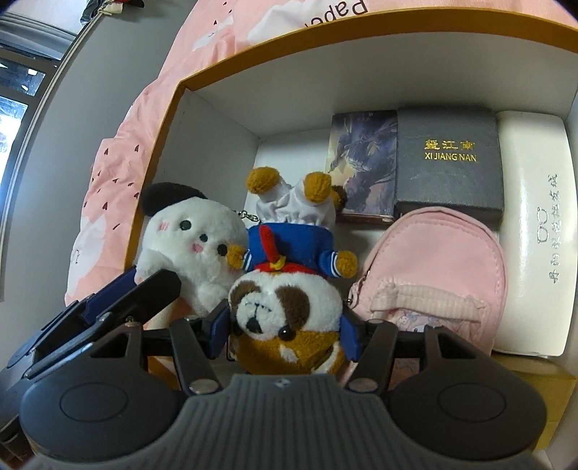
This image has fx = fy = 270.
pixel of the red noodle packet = red noodle packet not visible
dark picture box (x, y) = x=361, y=162
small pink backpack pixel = x=433, y=267
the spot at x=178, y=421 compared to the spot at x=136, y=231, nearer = the spot at x=178, y=421
